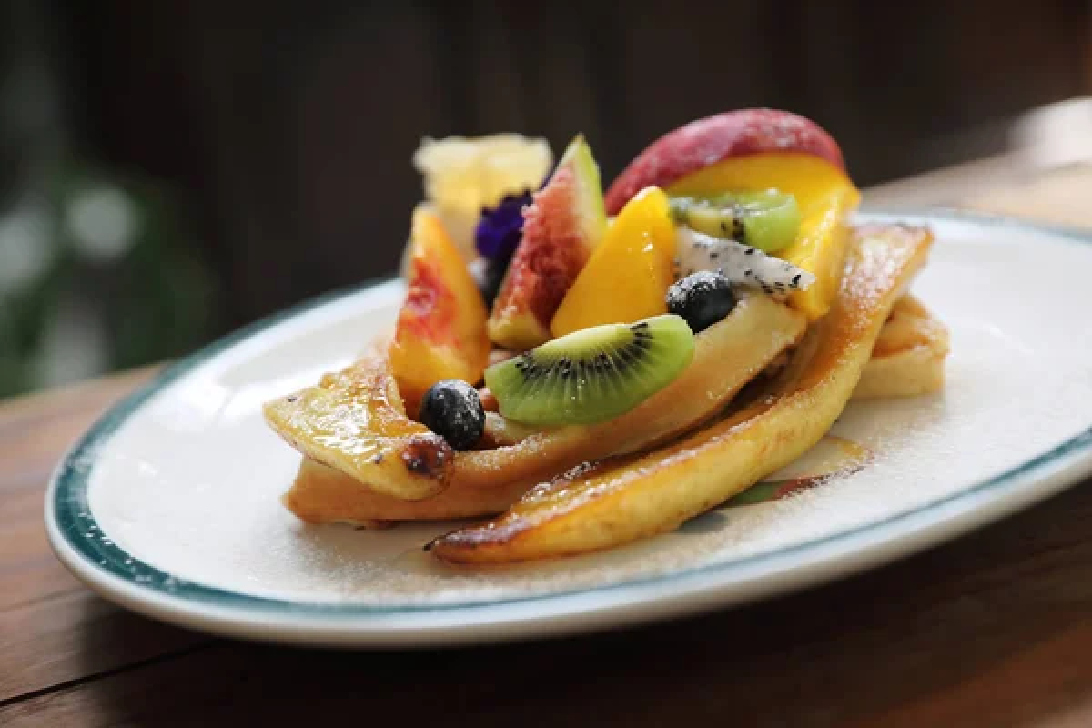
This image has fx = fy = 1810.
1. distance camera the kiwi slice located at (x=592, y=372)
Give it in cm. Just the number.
39.7
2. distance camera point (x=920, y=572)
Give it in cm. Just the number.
35.7
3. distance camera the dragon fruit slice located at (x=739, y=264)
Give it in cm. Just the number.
42.1
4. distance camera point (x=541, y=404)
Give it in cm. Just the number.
39.9
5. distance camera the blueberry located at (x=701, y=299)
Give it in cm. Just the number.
41.3
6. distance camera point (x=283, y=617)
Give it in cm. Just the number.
34.4
